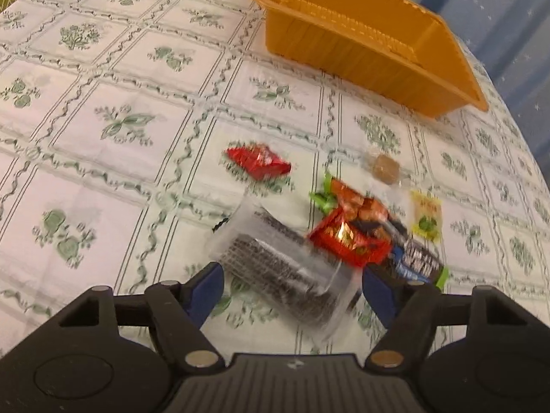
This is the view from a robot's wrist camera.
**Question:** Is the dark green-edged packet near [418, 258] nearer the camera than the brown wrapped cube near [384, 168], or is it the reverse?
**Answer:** the dark green-edged packet

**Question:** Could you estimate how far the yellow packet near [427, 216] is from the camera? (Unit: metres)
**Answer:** approx. 0.238 m

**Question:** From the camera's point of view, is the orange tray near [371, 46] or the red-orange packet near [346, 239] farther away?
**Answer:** the orange tray

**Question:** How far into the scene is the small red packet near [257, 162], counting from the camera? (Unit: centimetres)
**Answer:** approx. 19.8 cm

